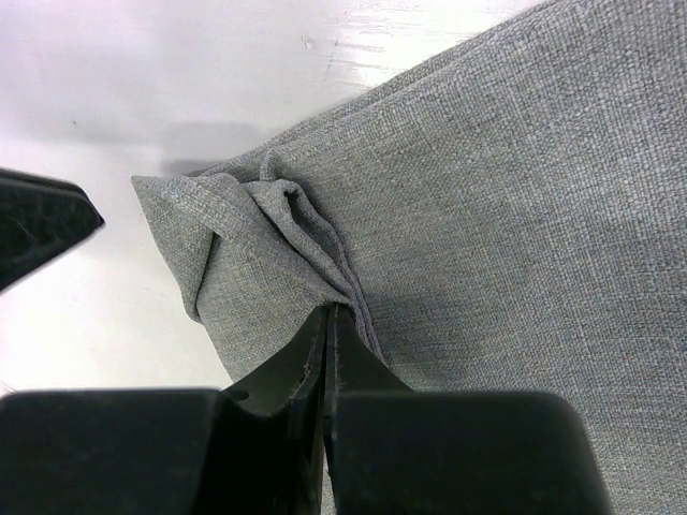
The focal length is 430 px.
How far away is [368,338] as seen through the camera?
148 mm

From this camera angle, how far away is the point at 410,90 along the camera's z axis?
11.6 centimetres

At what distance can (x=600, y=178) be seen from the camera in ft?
0.351

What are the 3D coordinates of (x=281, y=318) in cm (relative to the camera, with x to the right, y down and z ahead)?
(-2.3, 2.1, 15.6)

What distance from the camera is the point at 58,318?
237 millimetres

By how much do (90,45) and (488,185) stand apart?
6.28 inches

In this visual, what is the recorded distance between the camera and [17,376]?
281mm

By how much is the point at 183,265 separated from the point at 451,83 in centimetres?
11.0

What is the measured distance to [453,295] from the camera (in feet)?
0.437

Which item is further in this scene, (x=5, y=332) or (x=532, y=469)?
(x=5, y=332)

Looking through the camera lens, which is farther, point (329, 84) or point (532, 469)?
point (329, 84)

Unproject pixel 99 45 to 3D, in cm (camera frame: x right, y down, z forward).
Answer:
(-9.5, -8.3, 16.2)

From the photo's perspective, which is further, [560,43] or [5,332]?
[5,332]

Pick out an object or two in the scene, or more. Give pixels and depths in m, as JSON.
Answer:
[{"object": "cloth", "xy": [515, 193], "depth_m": 0.116}]

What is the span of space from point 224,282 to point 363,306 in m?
0.051

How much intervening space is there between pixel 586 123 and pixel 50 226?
14.6cm

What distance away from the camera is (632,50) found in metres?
0.096

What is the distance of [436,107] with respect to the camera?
0.114 m
